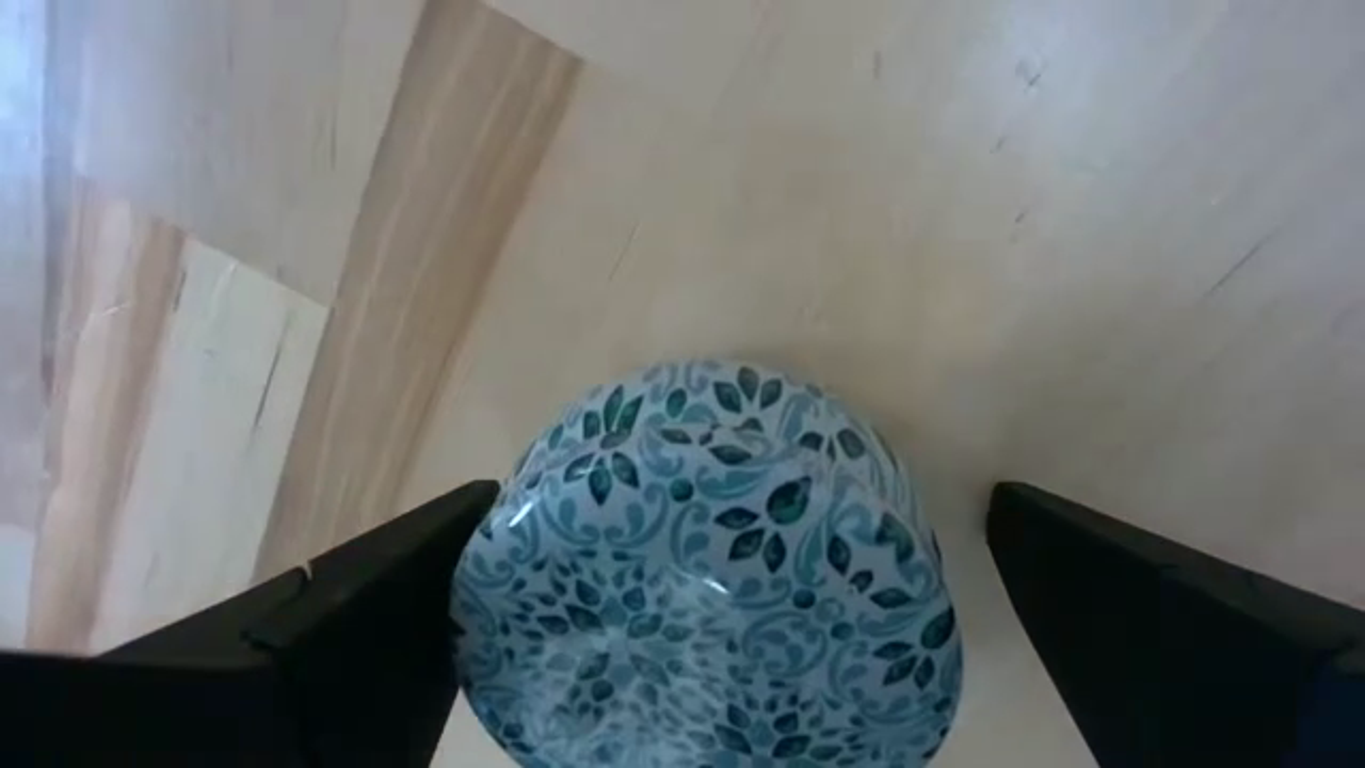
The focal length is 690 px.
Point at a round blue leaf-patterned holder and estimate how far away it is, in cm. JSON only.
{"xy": [704, 606], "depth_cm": 7.6}
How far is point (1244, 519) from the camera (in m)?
0.102
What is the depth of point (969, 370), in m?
0.098
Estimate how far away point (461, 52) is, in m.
0.090
